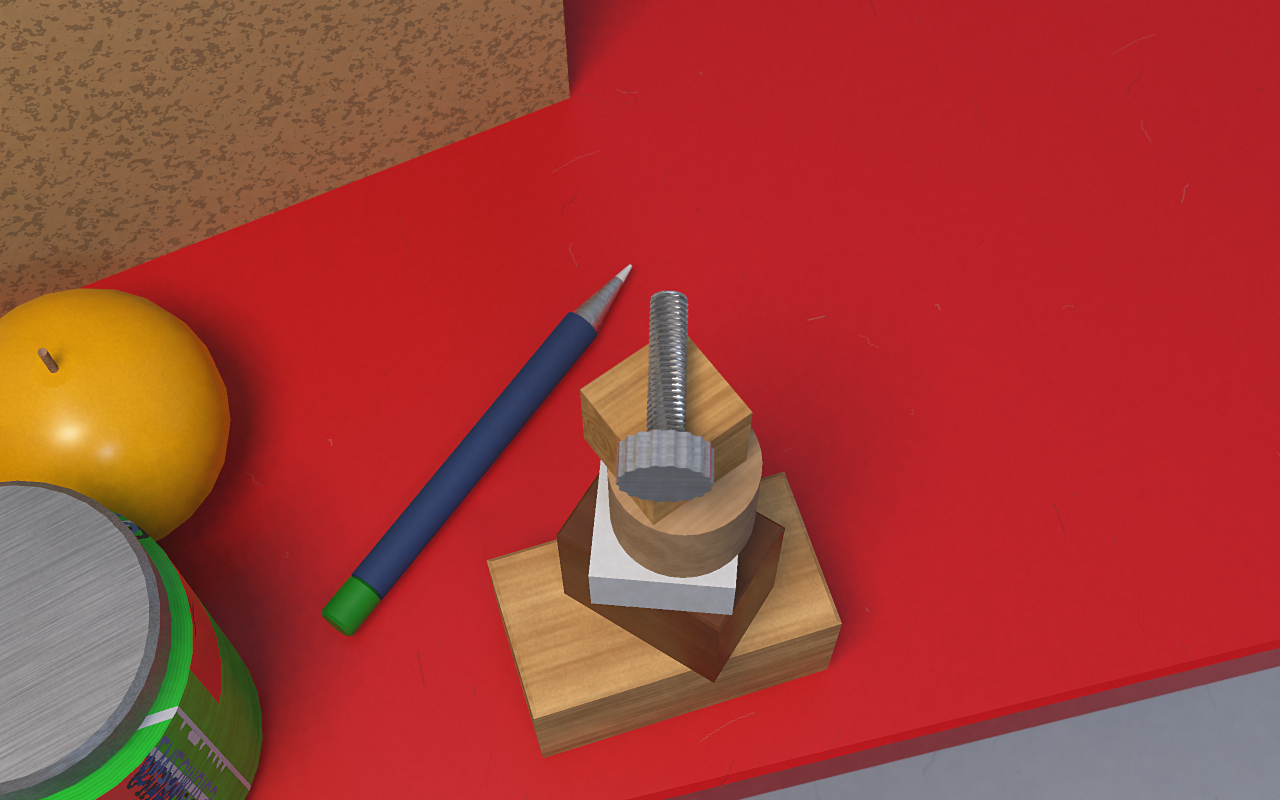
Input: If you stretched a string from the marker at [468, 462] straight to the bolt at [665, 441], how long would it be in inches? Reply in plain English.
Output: ~7.6 inches
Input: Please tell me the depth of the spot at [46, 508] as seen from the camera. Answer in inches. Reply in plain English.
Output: Depth: 16.5 inches.
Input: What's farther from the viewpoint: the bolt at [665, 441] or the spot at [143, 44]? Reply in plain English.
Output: The spot at [143, 44] is the farther one.
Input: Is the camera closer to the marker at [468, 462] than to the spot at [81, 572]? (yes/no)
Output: no
